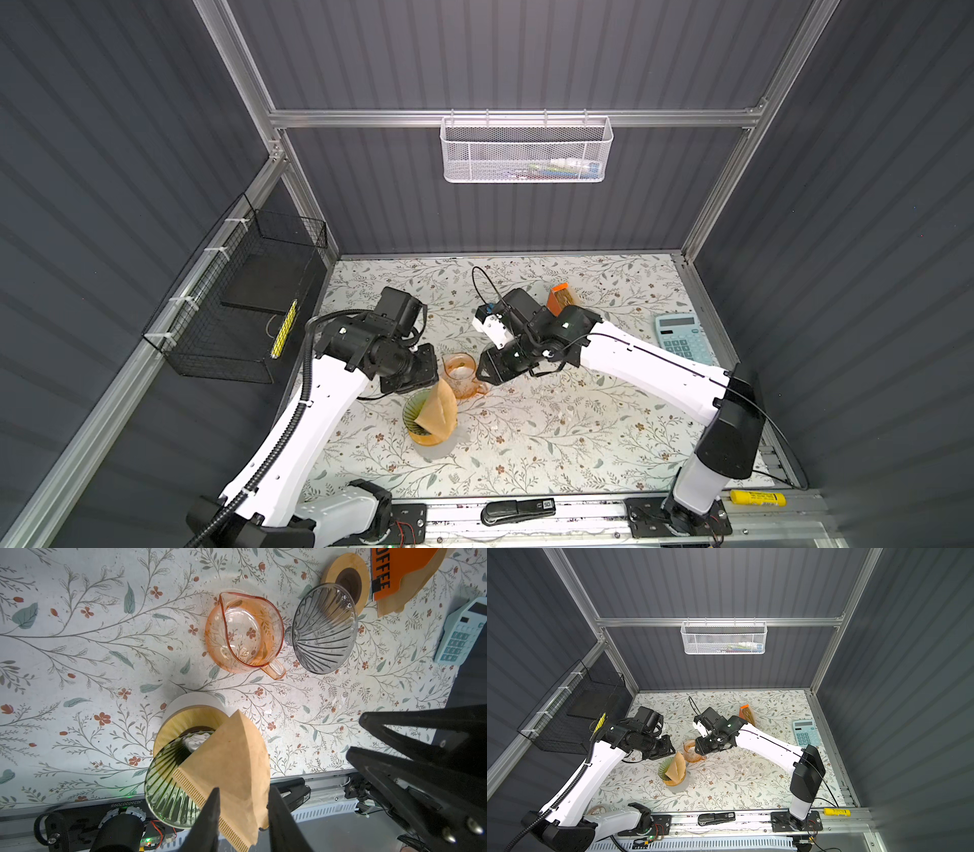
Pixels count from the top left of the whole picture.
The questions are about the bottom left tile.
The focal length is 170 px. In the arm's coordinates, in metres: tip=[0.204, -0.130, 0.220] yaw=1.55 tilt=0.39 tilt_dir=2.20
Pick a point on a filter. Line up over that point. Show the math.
Filter: at (231, 758)
Going straight down, the gripper lands at: (225, 758)
Offset right in the image: about 0.004 m
Offset up in the image: about 0.001 m
Image right, in the arm's axes = (cos(yaw), sin(yaw)) = (cos(1.55), sin(1.55)) = (0.021, 1.000)
Image up, in the arm's axes = (-sin(yaw), cos(yaw)) = (-1.000, 0.021)
Move = offset right * image right + offset up * image up = 0.004 * (0.021, 1.000) + 0.001 * (-1.000, 0.021) = (-0.001, 0.004) m
Goal = tip + move = (0.204, -0.130) + (-0.001, 0.004) = (0.203, -0.126) m
Distance to move = sqrt((-0.001)^2 + 0.004^2) = 0.004 m
Lined up before the move (within 0.02 m)? 0.004 < 0.02, so yes
